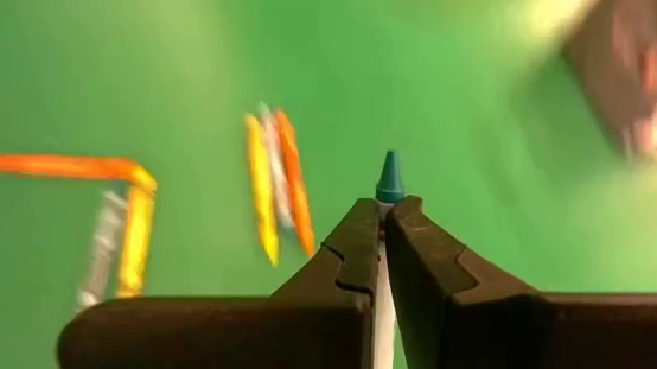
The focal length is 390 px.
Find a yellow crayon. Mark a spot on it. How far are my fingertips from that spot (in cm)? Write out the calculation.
Where the fingertips would meet: at (390, 218), depth ≈ 10.9 cm
Yellow crayon: at (257, 150), depth ≈ 25.7 cm
Ahead = object depth - fingertip depth = 25.7 - 10.9 = 14.8 cm
Right of the fingertips ≈ -7.4 cm
Down from the fingertips ≈ -2.0 cm
Straight-line distance = √(ahead² + right² + down²) = √(14.8² + (-7.4)² + (-2.0)²) = 16.7 cm
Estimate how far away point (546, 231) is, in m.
0.268
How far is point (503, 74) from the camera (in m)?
0.304
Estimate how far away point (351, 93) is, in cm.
28.3
